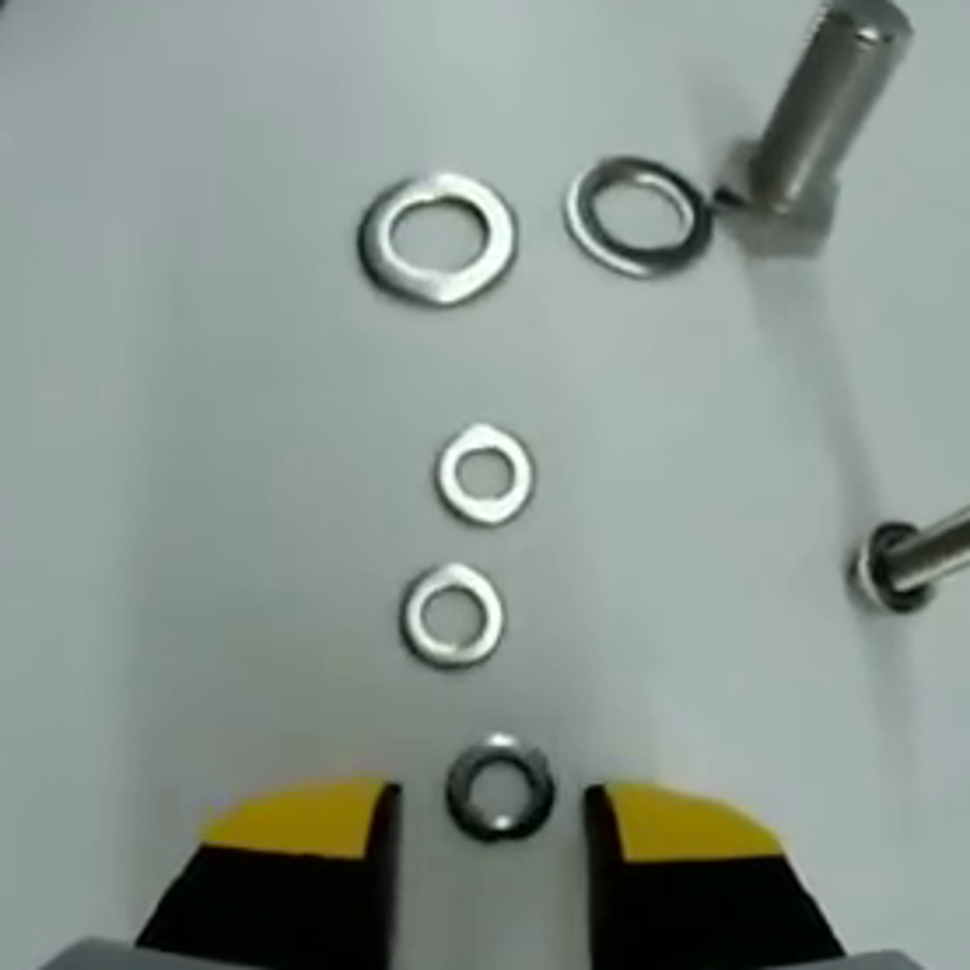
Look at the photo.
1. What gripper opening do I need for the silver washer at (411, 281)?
1.4 in.
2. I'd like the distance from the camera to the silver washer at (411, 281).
6.1 in.
